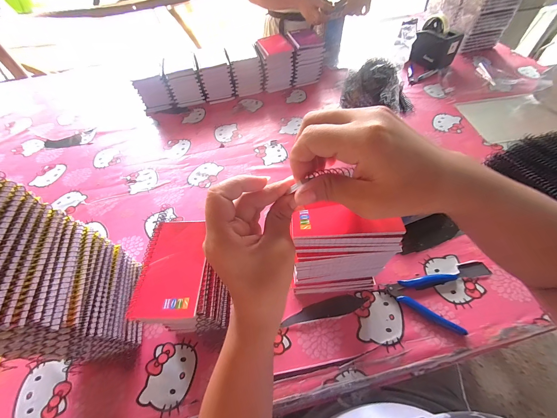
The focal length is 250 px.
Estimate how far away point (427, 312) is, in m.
0.377
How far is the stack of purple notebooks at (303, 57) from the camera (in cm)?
80.3
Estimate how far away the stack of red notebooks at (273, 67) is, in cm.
79.3
